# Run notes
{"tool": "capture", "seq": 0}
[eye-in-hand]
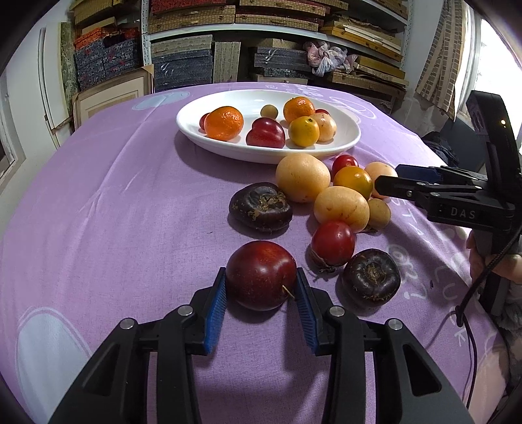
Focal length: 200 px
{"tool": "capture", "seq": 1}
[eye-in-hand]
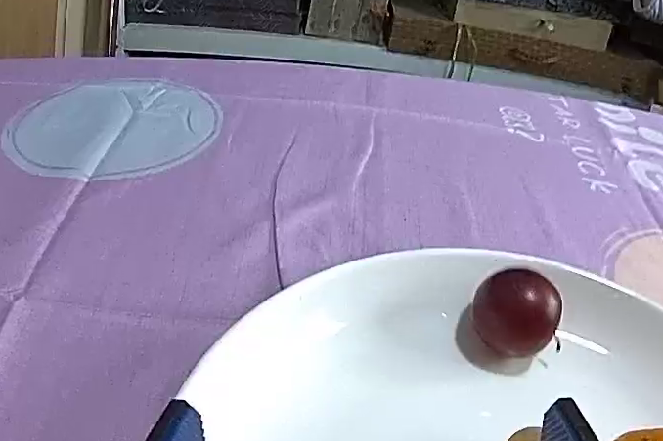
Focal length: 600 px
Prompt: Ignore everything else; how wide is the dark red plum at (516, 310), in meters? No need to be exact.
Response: The true width of the dark red plum at (516, 310) is 0.04 m.

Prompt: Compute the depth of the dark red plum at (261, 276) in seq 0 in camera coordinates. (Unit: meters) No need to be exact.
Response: From the lens, the dark red plum at (261, 276) in seq 0 is about 0.10 m away.

